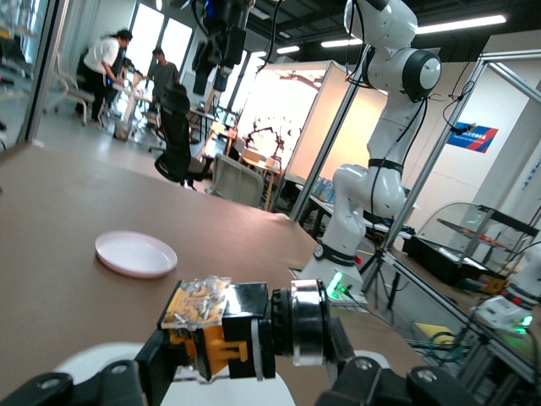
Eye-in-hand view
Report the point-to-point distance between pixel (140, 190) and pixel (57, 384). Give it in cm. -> Estimated: 124.6 cm.
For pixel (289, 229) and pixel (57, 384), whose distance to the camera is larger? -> Pixel (289, 229), by depth.
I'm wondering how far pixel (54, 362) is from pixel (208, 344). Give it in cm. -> It comes to 46.7 cm.
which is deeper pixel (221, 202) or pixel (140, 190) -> It's pixel (221, 202).
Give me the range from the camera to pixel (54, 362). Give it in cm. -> I'd estimate 45.7 cm.
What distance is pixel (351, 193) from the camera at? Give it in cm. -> Somewhere near 96.6 cm.
